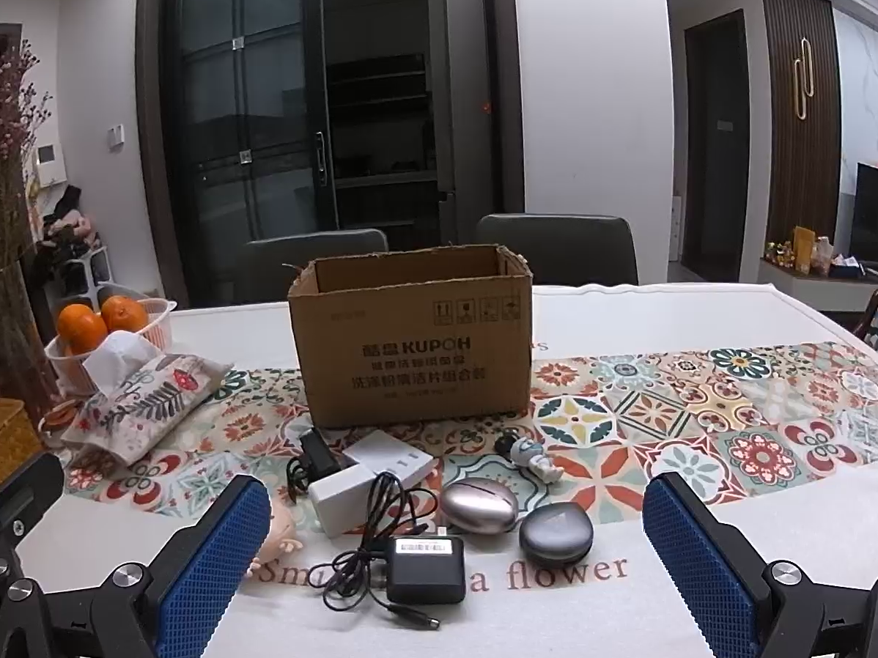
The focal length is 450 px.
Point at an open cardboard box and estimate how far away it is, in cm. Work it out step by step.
Position in the image: (412, 342)
Edges: (295, 347), (531, 326)
Size in pixels = sqrt((531 - 295)**2 + (347 - 326)**2) = 237 px
Physical size ~ 22.6 cm
Distance from the camera = focal length * physical size / size in pixels = 450 * 22.6 / 237 = 42.9 cm
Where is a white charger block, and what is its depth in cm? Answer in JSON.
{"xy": [342, 499], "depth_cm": 32.2}
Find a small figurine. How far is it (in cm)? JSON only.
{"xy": [530, 455], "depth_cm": 38.2}
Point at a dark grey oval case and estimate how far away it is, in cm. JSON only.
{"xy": [555, 534], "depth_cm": 29.3}
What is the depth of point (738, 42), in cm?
211.2
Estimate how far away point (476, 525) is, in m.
0.32
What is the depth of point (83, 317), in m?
0.52
